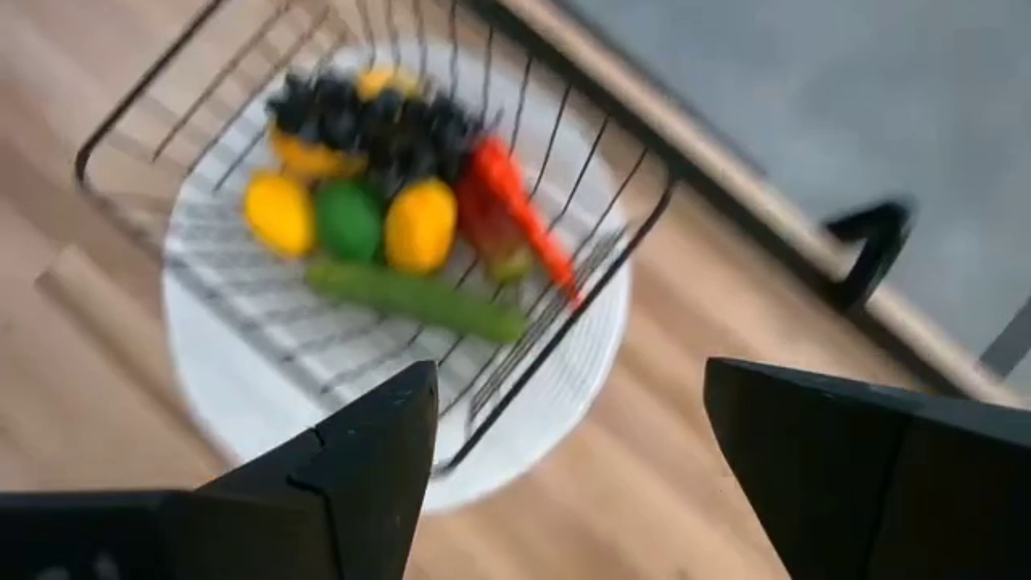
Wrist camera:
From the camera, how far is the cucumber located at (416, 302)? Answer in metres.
The cucumber located at (416, 302) sits about 0.372m away.
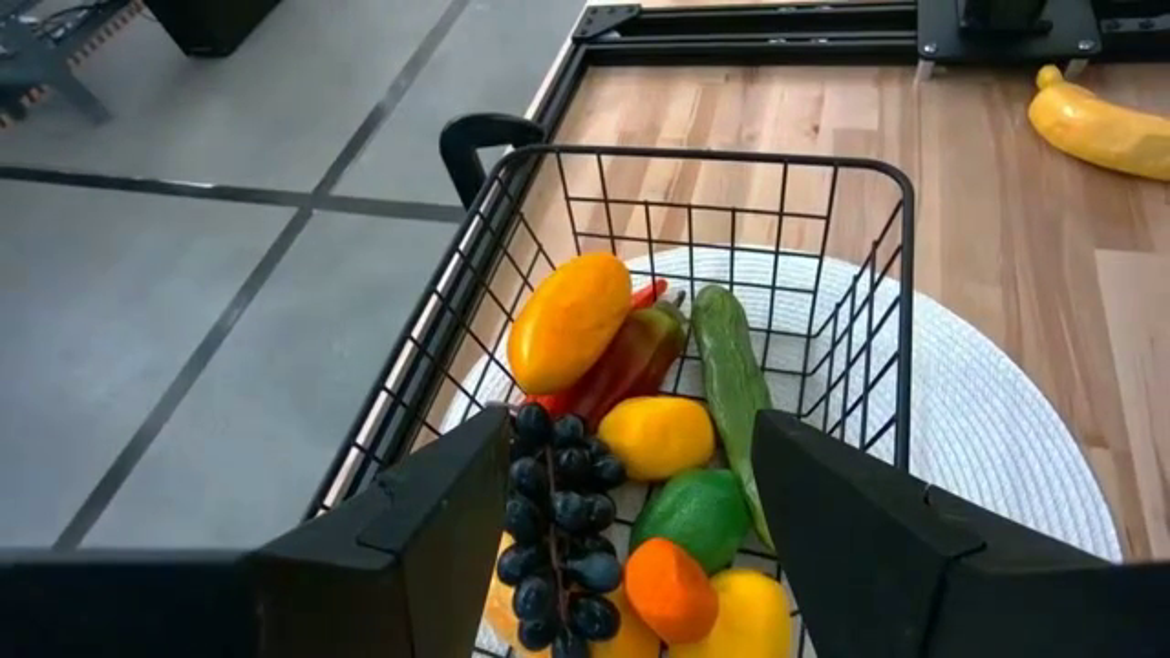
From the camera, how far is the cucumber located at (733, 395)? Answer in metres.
The cucumber located at (733, 395) sits about 0.330m away.
